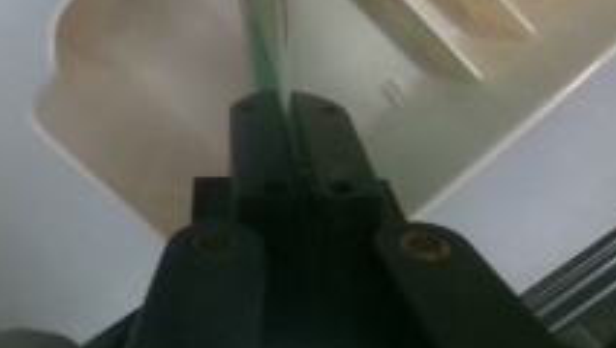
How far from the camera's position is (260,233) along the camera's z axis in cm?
8.6

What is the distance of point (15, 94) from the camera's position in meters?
0.289

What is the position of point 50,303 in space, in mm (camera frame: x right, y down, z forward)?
(-140, 70, 337)

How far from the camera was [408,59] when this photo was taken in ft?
0.963

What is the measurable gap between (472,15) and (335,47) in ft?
0.197

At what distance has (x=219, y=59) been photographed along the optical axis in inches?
11.30

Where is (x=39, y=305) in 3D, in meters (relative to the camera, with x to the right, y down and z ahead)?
(-0.146, 0.072, 0.337)

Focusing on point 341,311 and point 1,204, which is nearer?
point 341,311

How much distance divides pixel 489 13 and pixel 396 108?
60 millimetres

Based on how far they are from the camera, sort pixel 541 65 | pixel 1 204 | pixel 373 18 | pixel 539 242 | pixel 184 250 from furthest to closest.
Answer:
pixel 539 242 > pixel 1 204 > pixel 373 18 > pixel 541 65 > pixel 184 250

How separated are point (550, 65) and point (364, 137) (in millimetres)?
99

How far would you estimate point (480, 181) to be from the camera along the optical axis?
32.5cm

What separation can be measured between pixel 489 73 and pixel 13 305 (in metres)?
0.269

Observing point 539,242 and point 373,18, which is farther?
point 539,242

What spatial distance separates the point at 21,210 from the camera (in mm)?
313

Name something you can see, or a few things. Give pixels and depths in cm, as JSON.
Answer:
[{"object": "cream plastic bin", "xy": [544, 50], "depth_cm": 23.4}]

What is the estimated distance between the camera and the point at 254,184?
0.088m

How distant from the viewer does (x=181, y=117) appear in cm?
29.5
